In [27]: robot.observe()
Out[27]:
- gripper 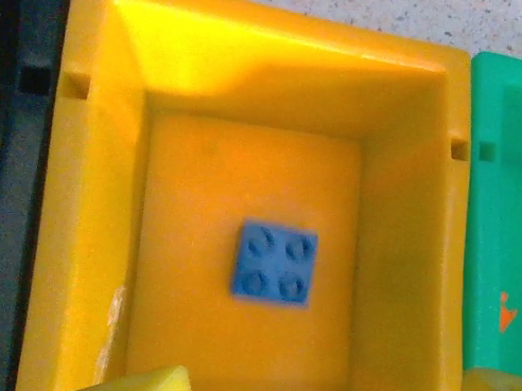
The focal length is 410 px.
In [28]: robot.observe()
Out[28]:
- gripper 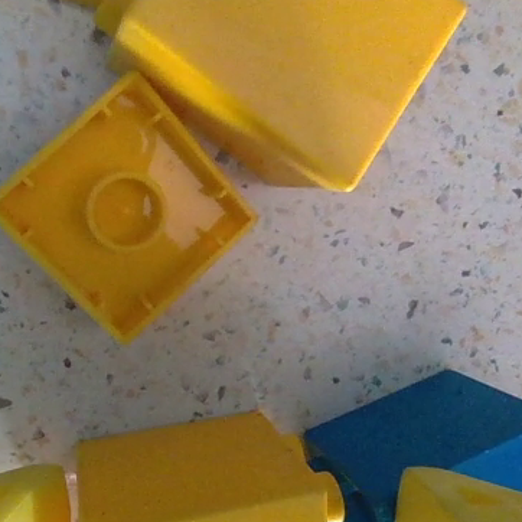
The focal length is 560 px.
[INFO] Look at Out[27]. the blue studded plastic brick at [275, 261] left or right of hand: left
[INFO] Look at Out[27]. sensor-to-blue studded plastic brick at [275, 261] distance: 18.2 centimeters
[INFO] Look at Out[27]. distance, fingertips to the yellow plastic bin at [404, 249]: 7.3 centimeters
